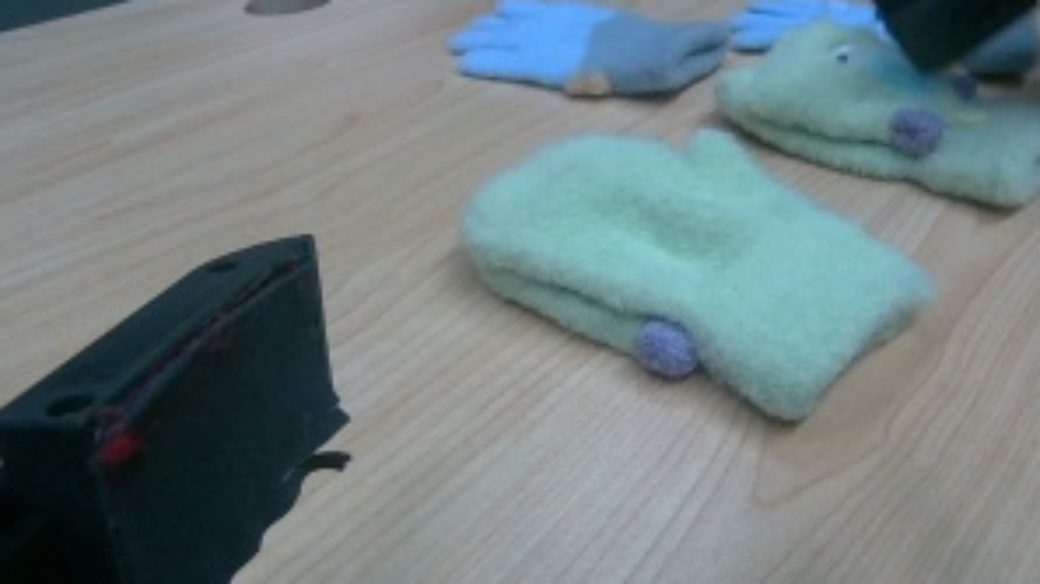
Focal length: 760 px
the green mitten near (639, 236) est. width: 10.3 centimetres
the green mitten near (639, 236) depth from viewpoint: 19.8 centimetres
